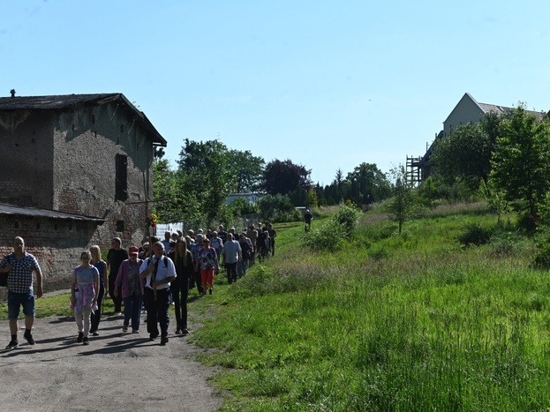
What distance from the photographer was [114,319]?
16.7 meters

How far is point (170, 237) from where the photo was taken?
2106cm

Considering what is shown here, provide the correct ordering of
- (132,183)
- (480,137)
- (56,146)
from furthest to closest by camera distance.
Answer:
(480,137)
(132,183)
(56,146)

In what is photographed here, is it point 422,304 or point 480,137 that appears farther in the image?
point 480,137

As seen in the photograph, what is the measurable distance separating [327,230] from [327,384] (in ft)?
85.3

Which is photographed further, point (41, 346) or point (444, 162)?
point (444, 162)

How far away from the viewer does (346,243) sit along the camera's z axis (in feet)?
111

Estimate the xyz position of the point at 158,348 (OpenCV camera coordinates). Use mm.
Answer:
(-2125, 2595, 12280)

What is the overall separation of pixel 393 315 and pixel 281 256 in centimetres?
1981

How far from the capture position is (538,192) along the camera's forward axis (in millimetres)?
32286

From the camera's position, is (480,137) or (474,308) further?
(480,137)

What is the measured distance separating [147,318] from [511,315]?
6838 millimetres

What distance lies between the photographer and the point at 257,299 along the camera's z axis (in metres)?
17.1

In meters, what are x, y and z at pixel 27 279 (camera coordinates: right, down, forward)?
(-4.41, 1.31, 12.07)

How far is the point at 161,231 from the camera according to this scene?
43744 mm

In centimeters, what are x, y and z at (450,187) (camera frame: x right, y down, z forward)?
(1443, -152, 5453)

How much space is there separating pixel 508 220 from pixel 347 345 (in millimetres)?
25683

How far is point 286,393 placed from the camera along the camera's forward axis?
26.5ft

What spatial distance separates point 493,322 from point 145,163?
89.0ft

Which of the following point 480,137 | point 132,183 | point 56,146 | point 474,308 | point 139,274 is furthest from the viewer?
point 480,137

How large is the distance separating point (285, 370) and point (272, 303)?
6.68 m

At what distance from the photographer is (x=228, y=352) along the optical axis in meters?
11.2

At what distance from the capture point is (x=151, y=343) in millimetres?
12850
